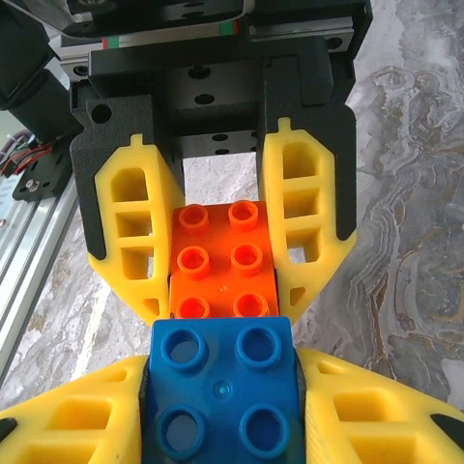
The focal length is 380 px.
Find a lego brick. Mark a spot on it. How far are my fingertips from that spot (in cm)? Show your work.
Where the fingertips would meet: pixel (221, 375), depth ≈ 9.3 cm
Lego brick: pixel (218, 387), depth ≈ 7.7 cm
Ahead = object depth − fingertip depth = 7.7 − 9.3 = -1.6 cm
Right of the fingertips ≈ -0.1 cm
Down from the fingertips ≈ -0.4 cm
Total distance = √(ahead² + right² + down²) = √((-1.6)² + (-0.1)² + (-0.4)²) = 1.7 cm
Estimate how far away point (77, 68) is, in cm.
12.2
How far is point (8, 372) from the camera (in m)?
0.281
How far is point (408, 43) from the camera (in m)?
0.286
